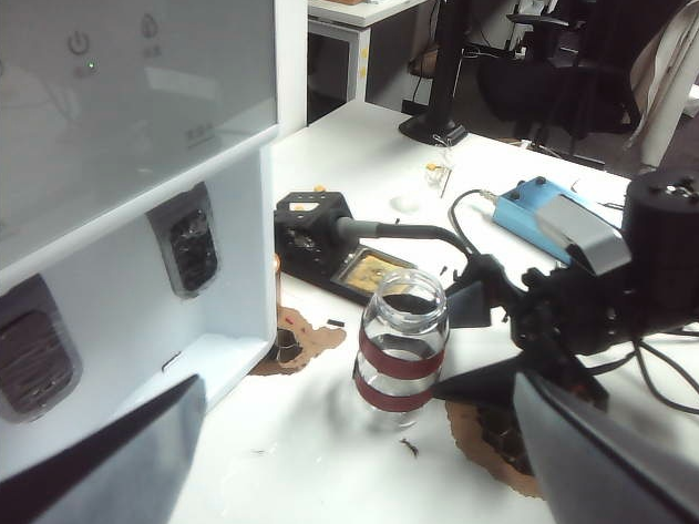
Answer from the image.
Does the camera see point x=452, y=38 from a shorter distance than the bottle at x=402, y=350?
no

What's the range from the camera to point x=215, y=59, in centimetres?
25 centimetres

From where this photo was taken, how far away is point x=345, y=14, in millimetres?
1356 millimetres

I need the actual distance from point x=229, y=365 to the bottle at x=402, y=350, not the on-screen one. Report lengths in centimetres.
16 centimetres

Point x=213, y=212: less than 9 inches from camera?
no

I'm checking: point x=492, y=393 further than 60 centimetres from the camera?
no

